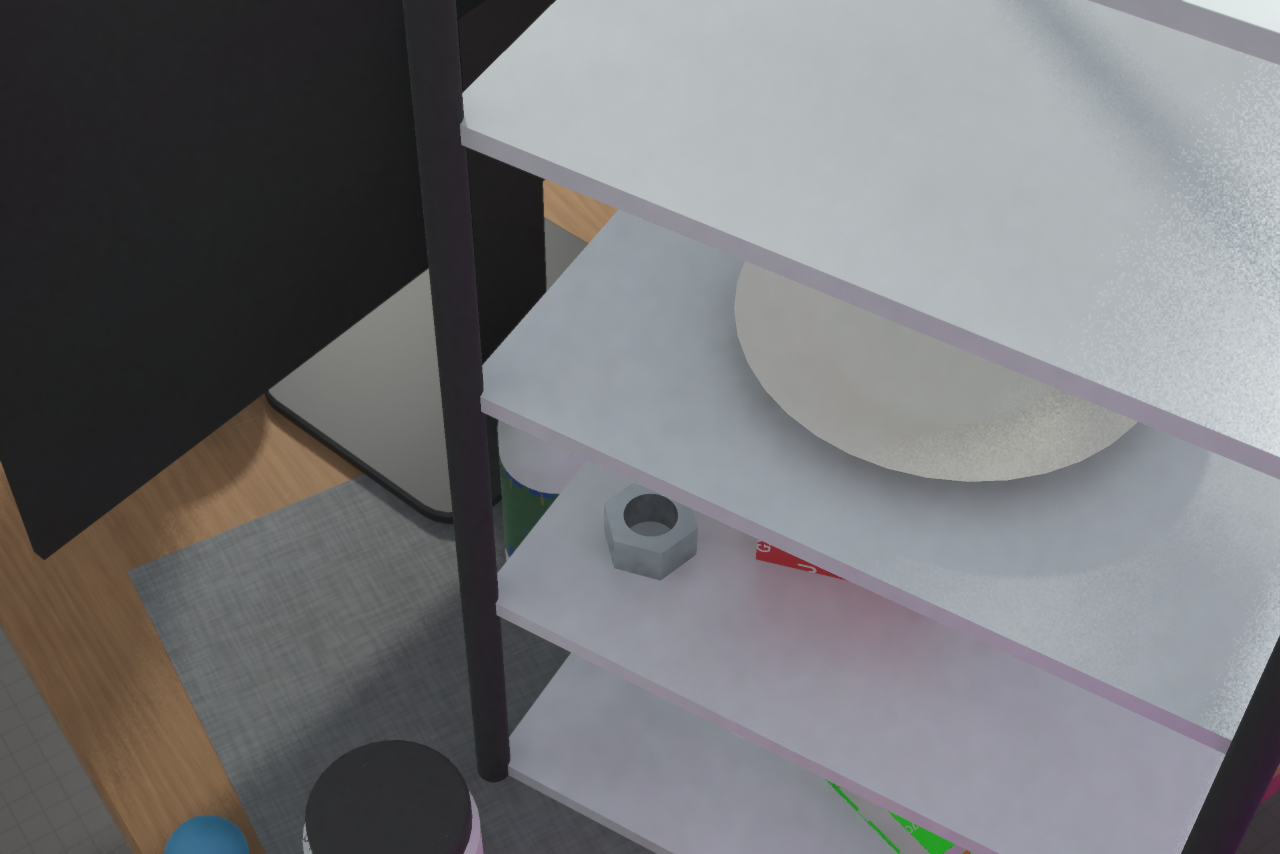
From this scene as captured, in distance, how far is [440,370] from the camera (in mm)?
753

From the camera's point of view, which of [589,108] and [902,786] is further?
[902,786]

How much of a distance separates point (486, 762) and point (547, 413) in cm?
26.9

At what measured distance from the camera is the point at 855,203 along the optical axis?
2.091 feet

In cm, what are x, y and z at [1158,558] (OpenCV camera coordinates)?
(19.1, 4.8, 71.7)

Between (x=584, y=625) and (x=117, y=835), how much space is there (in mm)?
982

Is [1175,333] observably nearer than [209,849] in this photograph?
Yes

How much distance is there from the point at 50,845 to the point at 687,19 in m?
1.24

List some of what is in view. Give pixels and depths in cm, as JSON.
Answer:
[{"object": "nut", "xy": [647, 549], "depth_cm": 86.4}]

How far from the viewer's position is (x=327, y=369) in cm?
114.6

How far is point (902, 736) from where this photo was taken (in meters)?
0.83

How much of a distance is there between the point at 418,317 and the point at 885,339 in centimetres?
45.7

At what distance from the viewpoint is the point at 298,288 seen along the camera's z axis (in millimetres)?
984

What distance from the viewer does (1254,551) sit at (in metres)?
0.72

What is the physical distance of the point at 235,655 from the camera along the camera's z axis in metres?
1.03

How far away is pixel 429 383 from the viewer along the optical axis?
1140 mm

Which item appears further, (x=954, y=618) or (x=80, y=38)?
(x=80, y=38)

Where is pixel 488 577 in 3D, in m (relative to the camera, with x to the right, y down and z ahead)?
(-0.066, 0.066, 0.851)
